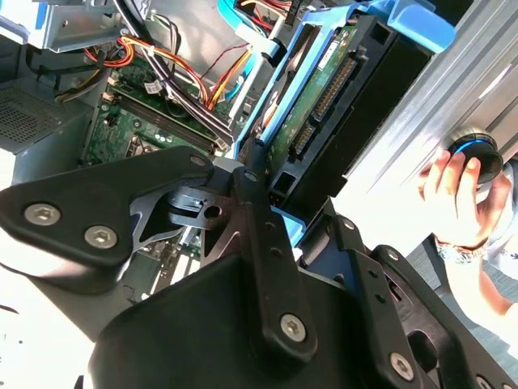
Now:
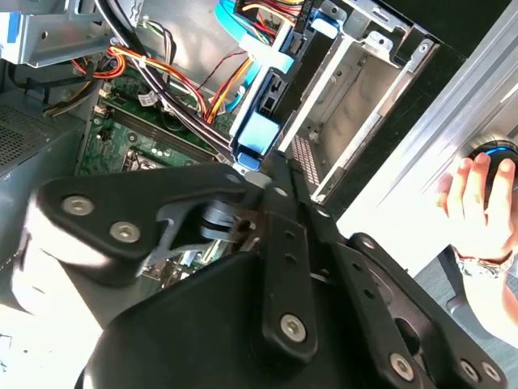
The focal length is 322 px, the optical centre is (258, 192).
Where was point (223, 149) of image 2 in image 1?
[223, 134]
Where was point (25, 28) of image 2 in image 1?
[50, 17]
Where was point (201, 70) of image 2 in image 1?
[202, 62]
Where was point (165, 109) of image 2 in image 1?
[169, 96]
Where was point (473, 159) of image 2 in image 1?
[451, 153]
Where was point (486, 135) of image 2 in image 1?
[466, 128]
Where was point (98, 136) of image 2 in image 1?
[105, 122]
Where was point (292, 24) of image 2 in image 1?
[284, 18]
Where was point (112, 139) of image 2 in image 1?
[118, 125]
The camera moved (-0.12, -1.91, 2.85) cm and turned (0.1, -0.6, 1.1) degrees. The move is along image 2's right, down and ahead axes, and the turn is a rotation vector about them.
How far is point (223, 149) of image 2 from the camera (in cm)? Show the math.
Same point in image 1: (223, 134)
Lens distortion: small
Without the rotation = (223, 134) rotated by (-0.1, 0.6, -1.1) degrees = (225, 135)
Disparity in y = 135 − 149 = -14 px
Pixels from centre = 135 − 192 = -57 px
Depth = (focal length × move down − pixels from centre × move ahead) ÷ disparity = (322 × (-1.91) − (-57) × 2.85) ÷ (-14) = (-615.02 − (-162.45)) ÷ (-14) = -452.57 ÷ (-14) = 32.3 cm
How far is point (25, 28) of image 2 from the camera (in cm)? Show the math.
Same point in image 1: (50, 17)
Lens distortion: small
Without the rotation = (50, 17) rotated by (-0.1, 0.6, -1.1) degrees = (52, 23)
Disparity in x = 52 − 25 = 27 px
Pixels from centre = 52 − 258 = -206 px
Depth = (focal length × move right − pixels from centre × move ahead) ÷ disparity = (322 × (-0.12) − (-206) × 2.85) ÷ 27 = (-38.64 − (-587.1)) ÷ 27 = 548.46 ÷ 27 = 20.3 cm
